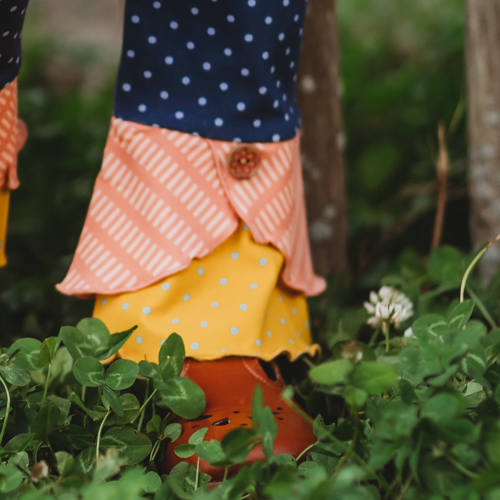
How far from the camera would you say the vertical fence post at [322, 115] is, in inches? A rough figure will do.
The depth is 36 inches.
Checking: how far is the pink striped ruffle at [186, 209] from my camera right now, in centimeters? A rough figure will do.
Approximately 77 centimeters.
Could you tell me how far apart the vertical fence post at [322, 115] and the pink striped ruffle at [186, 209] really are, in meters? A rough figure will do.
0.16 meters or so.
